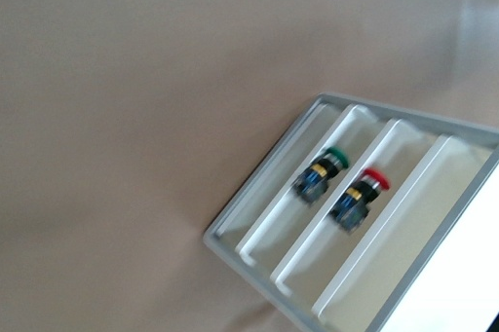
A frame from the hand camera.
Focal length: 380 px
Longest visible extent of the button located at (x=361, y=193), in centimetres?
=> Somewhere around 8.0 cm.
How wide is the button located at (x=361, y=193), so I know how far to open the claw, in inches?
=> I'd estimate 1.3 in.
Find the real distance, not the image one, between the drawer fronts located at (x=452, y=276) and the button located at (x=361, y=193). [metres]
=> About 0.135 m.
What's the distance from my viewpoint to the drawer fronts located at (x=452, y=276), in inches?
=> 16.0 in, roughly.
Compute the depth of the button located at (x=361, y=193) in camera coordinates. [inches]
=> The button located at (x=361, y=193) sits about 17.6 in away.
